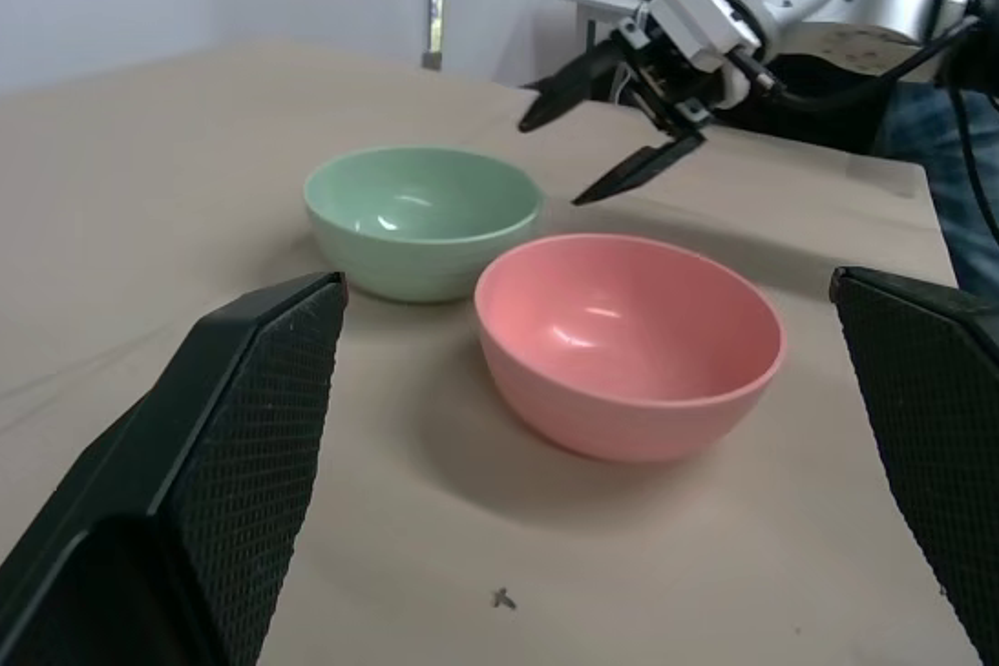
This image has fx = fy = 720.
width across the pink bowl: 0.122 metres.
